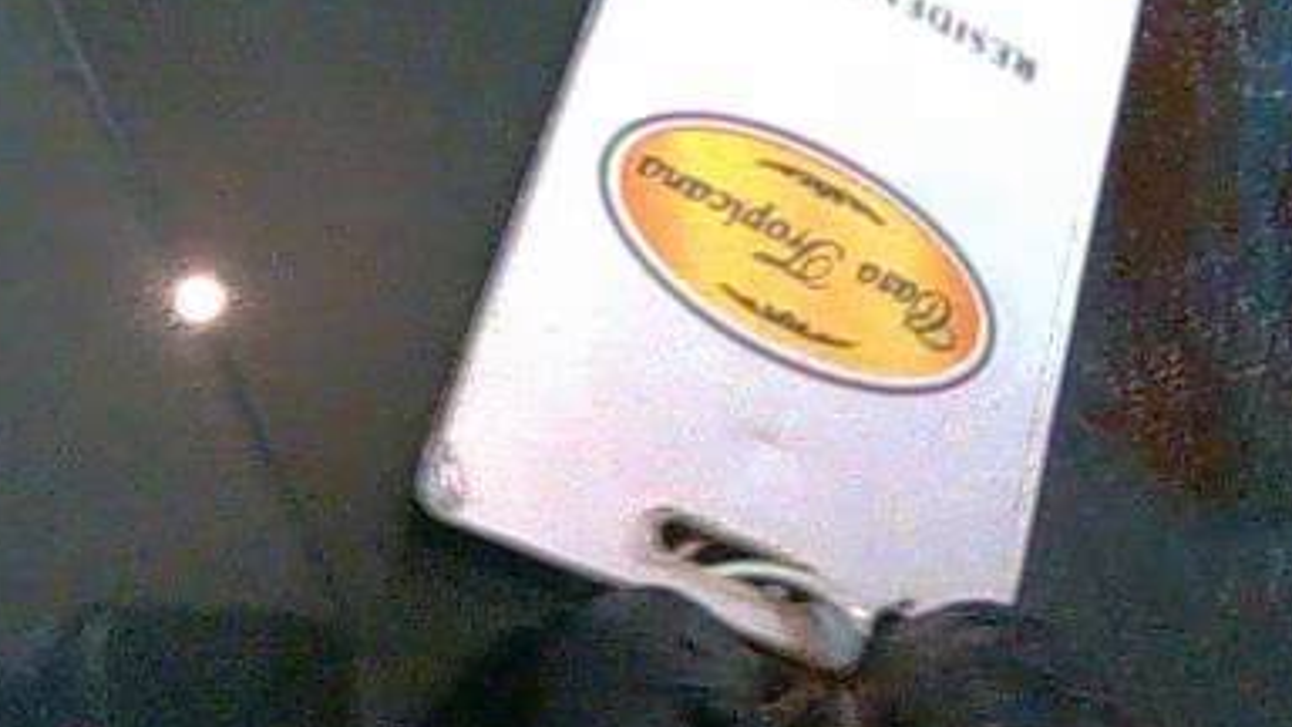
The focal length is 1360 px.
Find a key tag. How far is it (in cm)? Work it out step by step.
Location: (778, 311)
Edges: (553, 117), (1070, 310)
Apparent size = sqrt((1070 - 553)**2 + (310 - 117)**2) = 552 px
Physical size ~ 5.1 cm
Depth = focal length * physical size / apparent size = 1360 * 5.1 / 552 = 12.6 cm
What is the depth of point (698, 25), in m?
0.120
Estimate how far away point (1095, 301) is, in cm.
13.9
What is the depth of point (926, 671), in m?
0.089
